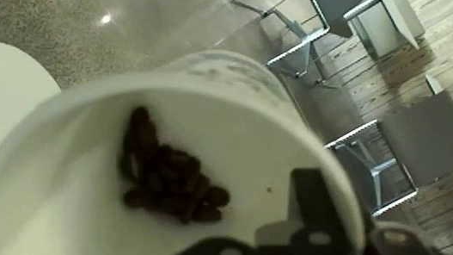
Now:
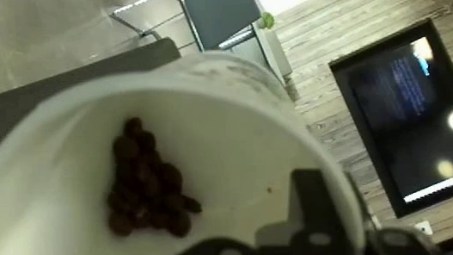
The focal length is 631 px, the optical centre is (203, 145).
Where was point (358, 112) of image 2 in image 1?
out of view
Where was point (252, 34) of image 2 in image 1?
[377, 0]
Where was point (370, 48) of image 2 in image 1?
out of view
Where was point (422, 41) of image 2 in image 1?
out of view
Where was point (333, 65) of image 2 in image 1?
out of view
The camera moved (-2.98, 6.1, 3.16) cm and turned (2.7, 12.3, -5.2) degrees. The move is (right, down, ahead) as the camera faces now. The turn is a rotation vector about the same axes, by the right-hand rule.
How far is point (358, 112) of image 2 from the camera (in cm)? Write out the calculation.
Same point in image 1: out of view, so can't triangulate
Estimated depth ~ 481.5 cm
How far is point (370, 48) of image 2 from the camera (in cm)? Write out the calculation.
Same point in image 1: out of view, so can't triangulate
Estimated depth ~ 478.1 cm
